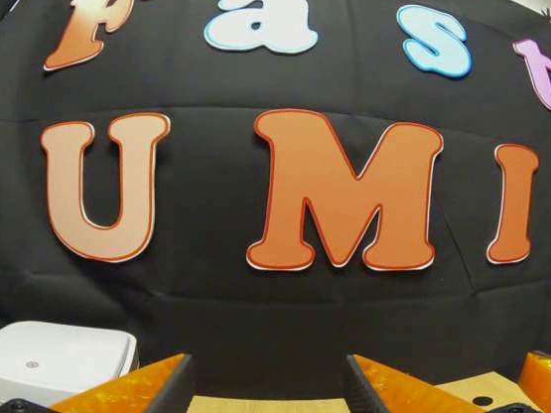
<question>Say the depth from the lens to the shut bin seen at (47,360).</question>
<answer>27.1 centimetres.</answer>
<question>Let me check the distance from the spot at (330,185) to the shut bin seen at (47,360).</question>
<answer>54.1 centimetres.</answer>
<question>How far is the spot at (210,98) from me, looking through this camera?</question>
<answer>56.7 centimetres.</answer>
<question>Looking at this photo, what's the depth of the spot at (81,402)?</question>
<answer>8.3 centimetres.</answer>
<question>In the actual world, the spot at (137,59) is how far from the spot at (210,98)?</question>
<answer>22.9 centimetres.</answer>
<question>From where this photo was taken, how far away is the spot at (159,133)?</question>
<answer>55.3 centimetres.</answer>
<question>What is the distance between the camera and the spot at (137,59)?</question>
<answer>58.7 centimetres.</answer>
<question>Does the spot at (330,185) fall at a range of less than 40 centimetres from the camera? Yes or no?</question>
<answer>No.</answer>
